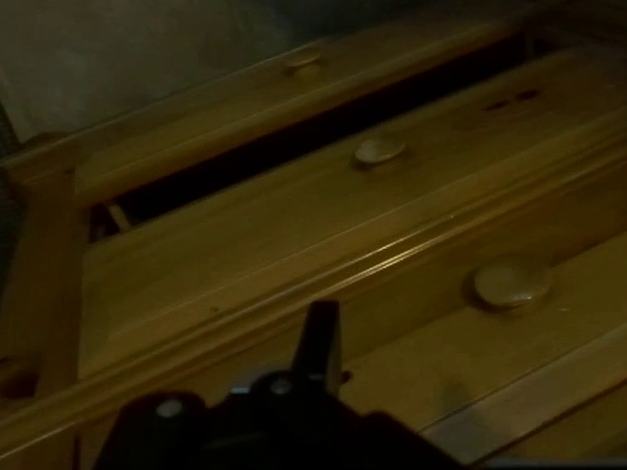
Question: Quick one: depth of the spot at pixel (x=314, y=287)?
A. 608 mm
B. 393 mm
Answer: B. 393 mm

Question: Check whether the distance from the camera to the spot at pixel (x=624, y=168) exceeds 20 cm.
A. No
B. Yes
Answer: B. Yes

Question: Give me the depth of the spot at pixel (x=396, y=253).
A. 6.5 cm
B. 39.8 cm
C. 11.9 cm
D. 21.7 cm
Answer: B. 39.8 cm

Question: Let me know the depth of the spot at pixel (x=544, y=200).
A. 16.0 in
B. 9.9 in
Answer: A. 16.0 in

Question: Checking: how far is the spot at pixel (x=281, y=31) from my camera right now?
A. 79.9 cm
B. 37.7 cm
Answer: A. 79.9 cm

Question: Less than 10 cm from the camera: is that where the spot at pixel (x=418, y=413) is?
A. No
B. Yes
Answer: A. No

